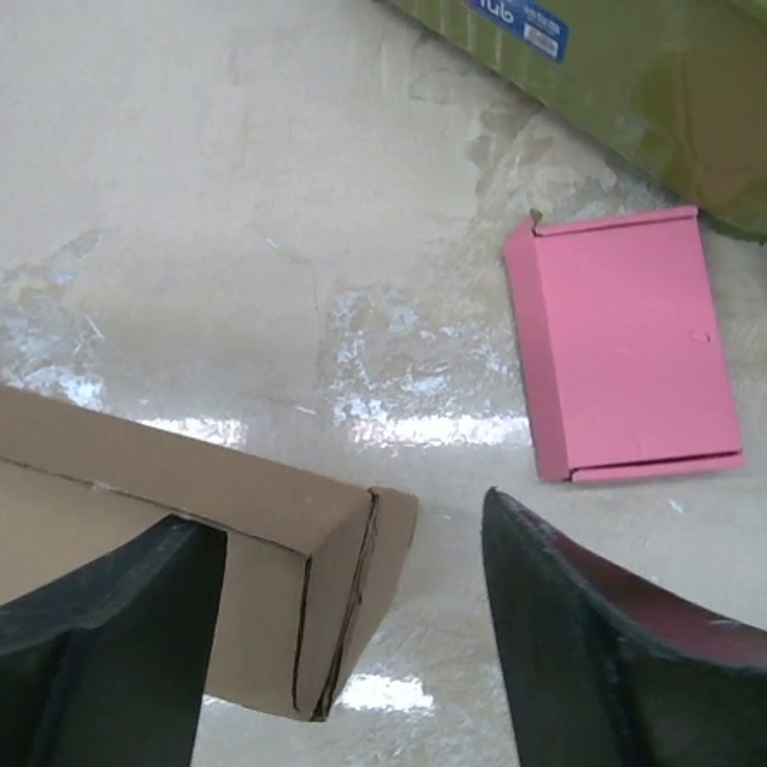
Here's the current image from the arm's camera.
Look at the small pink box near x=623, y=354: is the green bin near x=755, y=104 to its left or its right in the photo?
Right.
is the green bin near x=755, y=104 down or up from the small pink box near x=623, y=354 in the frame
Up.
